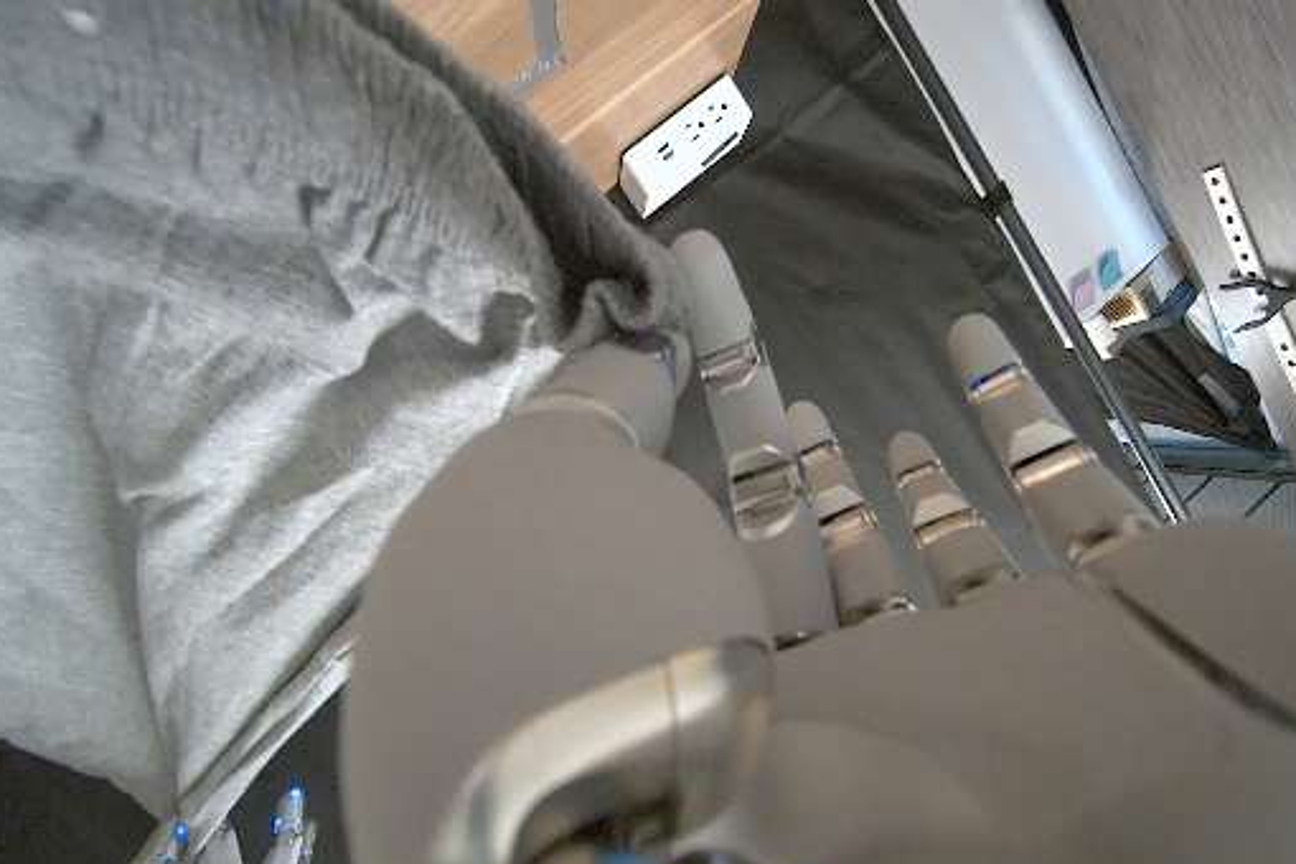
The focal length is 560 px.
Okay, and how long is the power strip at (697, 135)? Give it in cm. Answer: approx. 15.2 cm
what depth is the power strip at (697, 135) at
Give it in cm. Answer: approx. 59.1 cm
